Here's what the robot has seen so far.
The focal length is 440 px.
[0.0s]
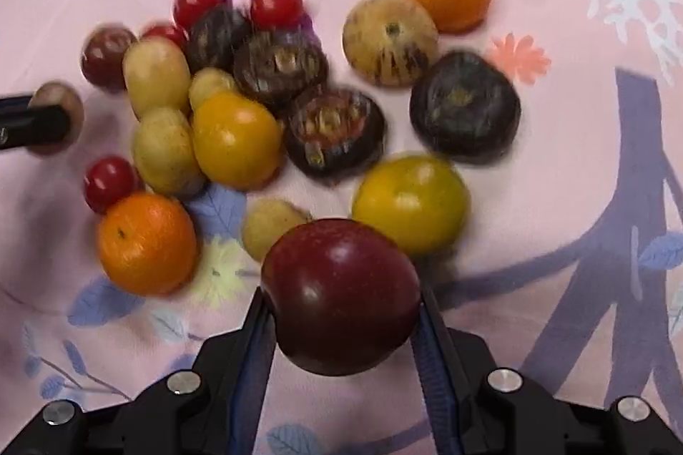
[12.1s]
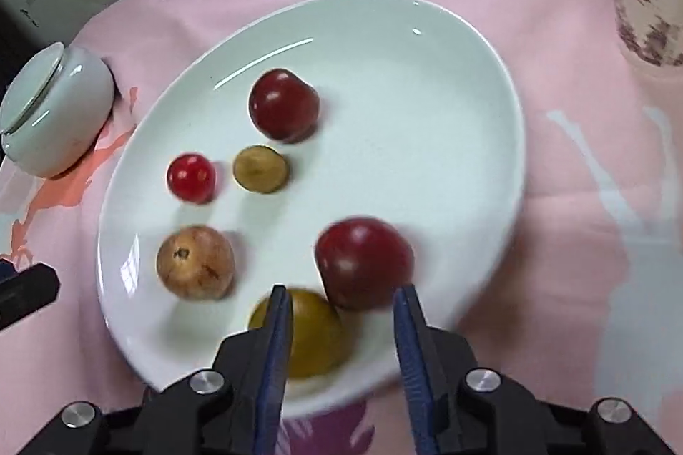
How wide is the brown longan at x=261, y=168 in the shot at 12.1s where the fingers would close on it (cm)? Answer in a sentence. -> The brown longan at x=261, y=168 in the shot at 12.1s is roughly 3.2 centimetres across.
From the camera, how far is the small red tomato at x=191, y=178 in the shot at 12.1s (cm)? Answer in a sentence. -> The distance between the lens and the small red tomato at x=191, y=178 in the shot at 12.1s is 24.7 centimetres.
